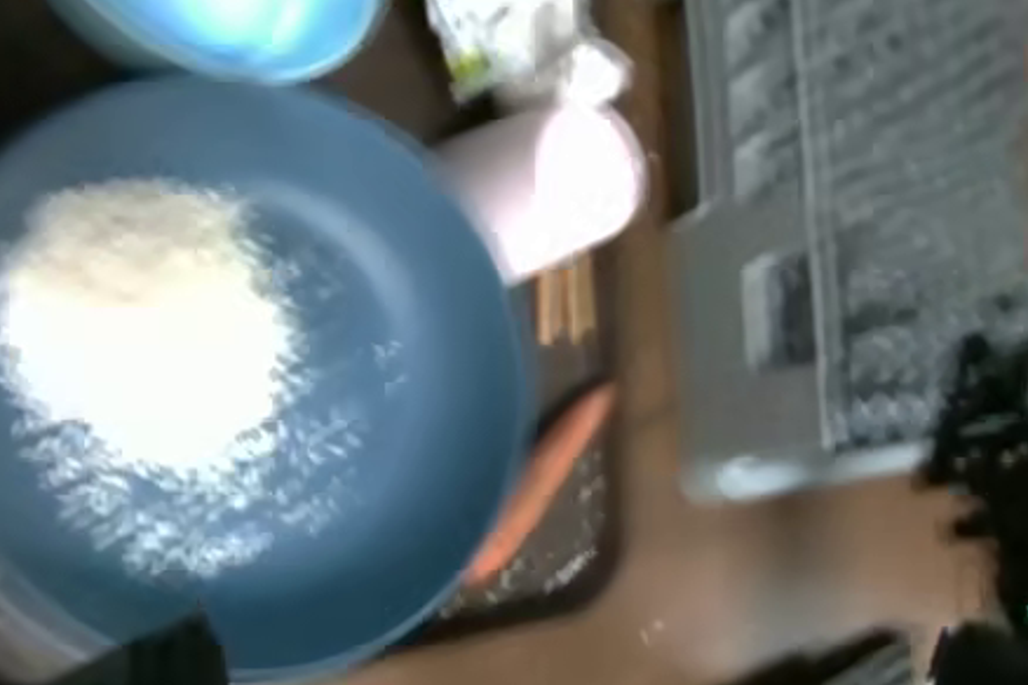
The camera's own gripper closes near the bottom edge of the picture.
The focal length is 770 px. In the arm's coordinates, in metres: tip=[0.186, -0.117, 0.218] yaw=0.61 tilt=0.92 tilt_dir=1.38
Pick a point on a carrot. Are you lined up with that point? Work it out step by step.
Carrot: pixel (559, 449)
Where the gripper would land, going straight down: (120, 550)
Error right in the image ≈ 0.184 m
Error up in the image ≈ 0.043 m
Image right, in the arm's axes = (cos(yaw), sin(yaw)) = (cos(0.61), sin(0.61)) = (0.820, 0.573)
Image up, in the arm's axes = (-sin(yaw), cos(yaw)) = (-0.573, 0.820)
Move = error right × image right + error up × image up = 0.184 × (0.820, 0.573) + 0.043 × (-0.573, 0.820) = (0.126, 0.141) m
New position = tip + move = (0.186, -0.117) + (0.126, 0.141) = (0.312, 0.024) m
Length of the move = √(0.126² + 0.141²) = 0.189 m
Lined up (within 0.02 m)? 0.189 ≥ 0.02, so no
